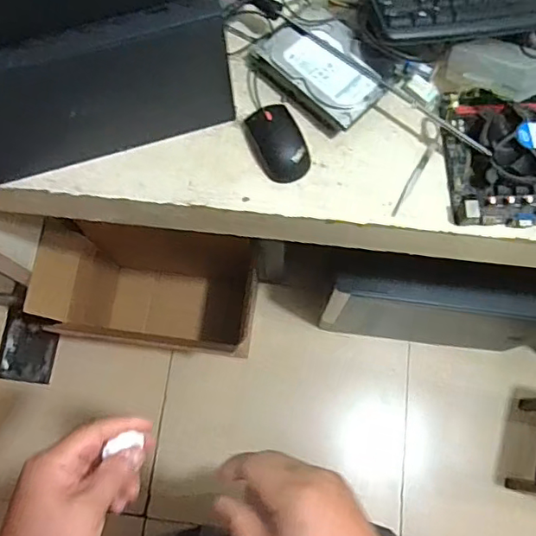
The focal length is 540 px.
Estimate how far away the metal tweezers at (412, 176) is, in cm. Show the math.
Opposite edges: (433, 143), (392, 217)
Actual size across the line of sight ≈ 10.0 cm
Size in pixels = √((433 − 392)² + (217 − 143)²) = 85 px
Depth = focal length × actual size / size in pixels = 540 × 10.0 / 85 = 63.5 cm
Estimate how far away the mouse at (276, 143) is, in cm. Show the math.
Opposite edges: (260, 108), (296, 181)
Actual size across the line of sight ≈ 9.7 cm
Size in pixels = √((296 − 260)² + (181 − 108)²) = 81 px
Depth = focal length × actual size / size in pixels = 540 × 9.7 / 81 = 64.7 cm
